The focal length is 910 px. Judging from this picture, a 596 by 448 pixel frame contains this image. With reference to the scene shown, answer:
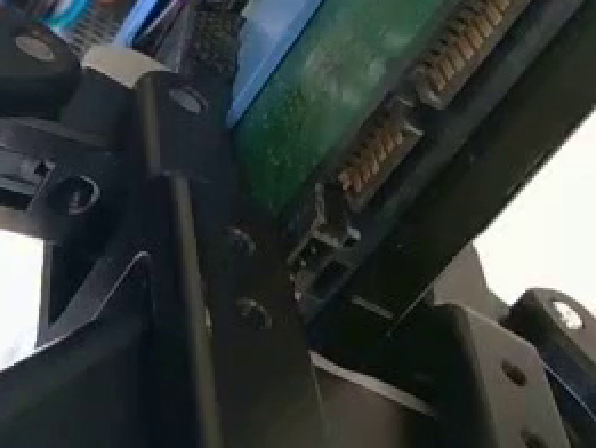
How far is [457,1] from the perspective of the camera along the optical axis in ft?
0.313

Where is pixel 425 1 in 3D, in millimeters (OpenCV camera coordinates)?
(14, -25, 99)

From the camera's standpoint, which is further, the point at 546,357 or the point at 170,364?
the point at 546,357

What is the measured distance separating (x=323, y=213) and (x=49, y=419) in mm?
44

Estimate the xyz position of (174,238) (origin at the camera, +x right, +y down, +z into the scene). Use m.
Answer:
(-0.012, 0.001, 0.087)

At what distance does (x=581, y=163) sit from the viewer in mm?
504

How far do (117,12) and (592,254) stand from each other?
33.6 centimetres

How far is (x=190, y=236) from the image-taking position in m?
0.088

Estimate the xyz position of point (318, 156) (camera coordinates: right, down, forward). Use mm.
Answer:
(2, -8, 107)

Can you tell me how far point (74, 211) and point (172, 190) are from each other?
2.1 cm

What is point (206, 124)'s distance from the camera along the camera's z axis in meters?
0.111

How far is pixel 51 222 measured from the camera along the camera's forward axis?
0.356ft

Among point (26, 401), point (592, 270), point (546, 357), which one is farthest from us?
point (592, 270)

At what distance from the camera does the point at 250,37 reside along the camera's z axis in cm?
13.2

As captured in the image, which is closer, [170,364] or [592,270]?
[170,364]

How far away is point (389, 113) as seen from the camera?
102 millimetres

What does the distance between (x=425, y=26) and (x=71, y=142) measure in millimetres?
43

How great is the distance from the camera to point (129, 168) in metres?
0.104

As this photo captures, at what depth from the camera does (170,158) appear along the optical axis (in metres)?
0.099

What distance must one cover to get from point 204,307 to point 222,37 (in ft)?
0.216

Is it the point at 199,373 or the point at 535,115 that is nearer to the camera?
the point at 199,373

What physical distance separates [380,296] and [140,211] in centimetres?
3.3

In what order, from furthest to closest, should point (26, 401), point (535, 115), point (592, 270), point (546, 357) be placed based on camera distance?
point (592, 270), point (546, 357), point (535, 115), point (26, 401)
